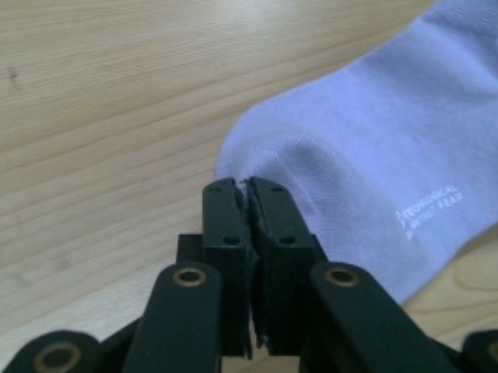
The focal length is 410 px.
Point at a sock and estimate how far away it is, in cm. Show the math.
Location: (433, 139)
Edge pixels: (384, 46), (493, 222)
Size in pixels = √((493 − 384)² + (222 − 46)²) = 207 px
Actual size ≈ 8.3 cm
Distance = focal length × actual size / size in pixels = 410 × 8.3 / 207 = 16.4 cm
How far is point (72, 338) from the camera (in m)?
0.060
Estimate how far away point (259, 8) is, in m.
0.235
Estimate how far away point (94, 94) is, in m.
0.197
